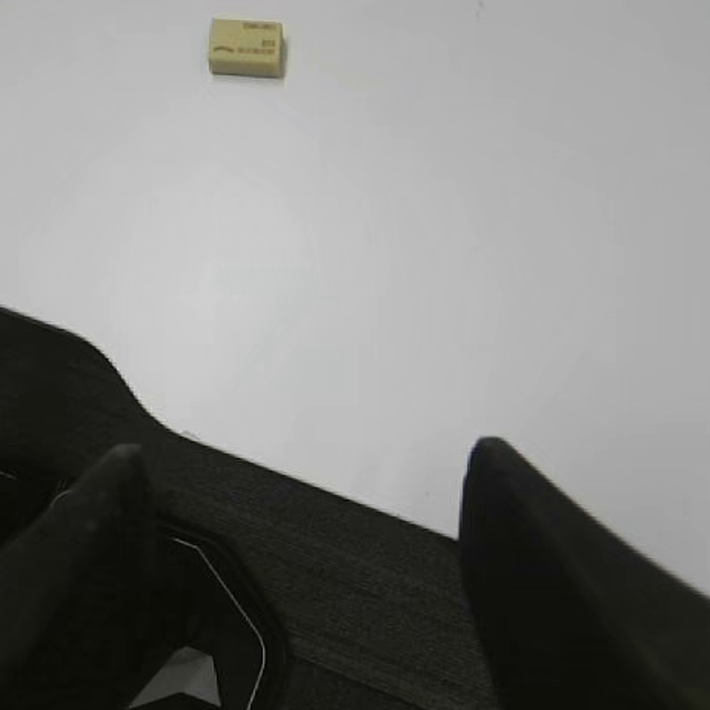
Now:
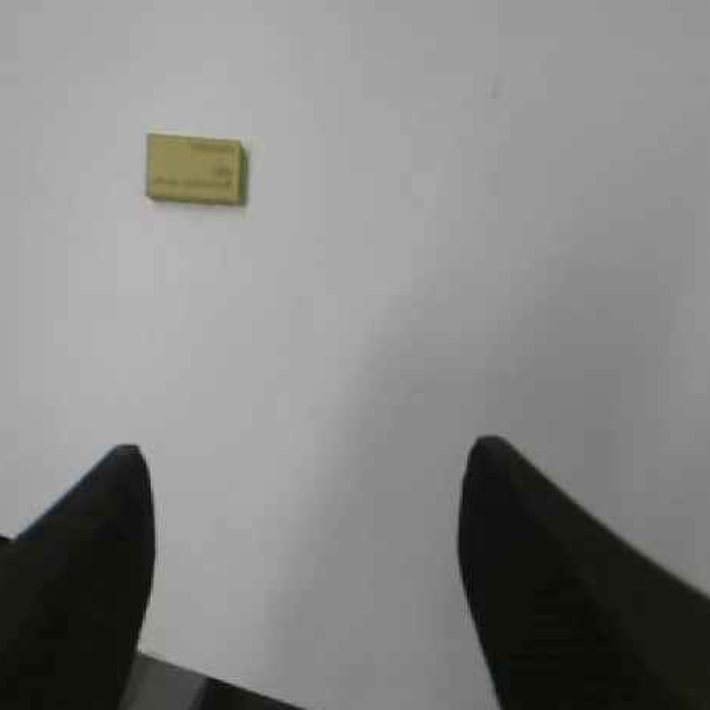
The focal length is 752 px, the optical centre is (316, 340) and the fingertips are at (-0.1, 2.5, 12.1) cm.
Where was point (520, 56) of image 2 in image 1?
out of view
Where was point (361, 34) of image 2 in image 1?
out of view
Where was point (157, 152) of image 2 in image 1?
[219, 30]
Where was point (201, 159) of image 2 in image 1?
[252, 34]
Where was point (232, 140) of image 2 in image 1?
[276, 22]
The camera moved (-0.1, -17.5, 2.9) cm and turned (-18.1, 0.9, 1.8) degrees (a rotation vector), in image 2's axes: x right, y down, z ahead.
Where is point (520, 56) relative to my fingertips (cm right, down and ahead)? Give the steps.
In image 1: out of view, so can't triangulate
Depth ≈ 26.1 cm
Right of the camera = (x − centre x) × depth ÷ focal length = (520 − 316) × 26.1 ÷ 752 = 7.1 cm
Down from the camera = (y − centre y) × depth ÷ focal length = (56 − 340) × 26.1 ÷ 752 = -9.9 cm
Offset = (right, down, depth) − fingertips = (7.1, -9.9, 26.1) − (-0.1, 2.5, 12.1) = (7.2, -12.4, 14.0) cm
Between the fingers? no
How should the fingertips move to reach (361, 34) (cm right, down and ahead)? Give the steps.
In image 1: out of view, so can't triangulate
Depth ≈ 26.1 cm
Right of the camera = (x − centre x) × depth ÷ focal length = (361 − 316) × 26.1 ÷ 752 = 1.6 cm
Down from the camera = (y − centre y) × depth ÷ focal length = (34 − 340) × 26.1 ÷ 752 = -10.6 cm
Offset = (right, down, depth) − fingertips = (1.6, -10.6, 26.1) − (-0.1, 2.5, 12.1) = (1.7, -13.1, 14.0) cm
Between the fingers? no
